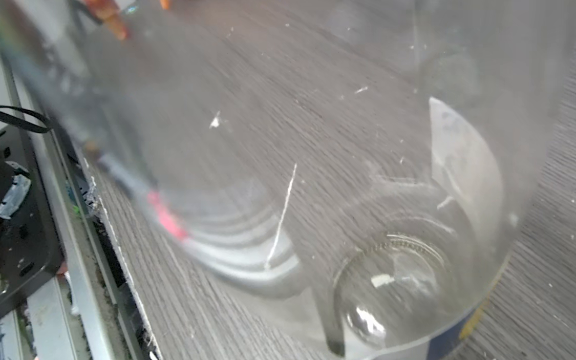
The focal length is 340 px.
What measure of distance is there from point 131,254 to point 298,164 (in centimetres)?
12.6

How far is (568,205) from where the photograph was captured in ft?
0.495

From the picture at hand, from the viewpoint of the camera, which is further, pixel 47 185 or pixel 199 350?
pixel 47 185

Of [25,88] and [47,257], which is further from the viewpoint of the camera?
[25,88]

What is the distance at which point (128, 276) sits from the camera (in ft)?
0.802

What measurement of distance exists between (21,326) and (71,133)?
15.8cm

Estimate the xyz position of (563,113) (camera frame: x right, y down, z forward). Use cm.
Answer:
(16.0, -3.6, 17.6)

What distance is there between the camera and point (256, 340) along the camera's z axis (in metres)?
0.183

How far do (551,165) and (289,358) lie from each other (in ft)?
0.548

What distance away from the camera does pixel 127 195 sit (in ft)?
0.927

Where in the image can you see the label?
(458, 331)

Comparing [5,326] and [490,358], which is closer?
[490,358]

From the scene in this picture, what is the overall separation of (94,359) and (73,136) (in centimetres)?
19.7

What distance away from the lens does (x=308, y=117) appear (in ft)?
0.798

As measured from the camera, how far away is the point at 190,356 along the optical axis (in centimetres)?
19.5

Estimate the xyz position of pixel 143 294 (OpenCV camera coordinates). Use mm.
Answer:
(-86, 66, 230)

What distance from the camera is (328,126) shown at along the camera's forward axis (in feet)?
0.766

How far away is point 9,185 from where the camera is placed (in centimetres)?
30.2
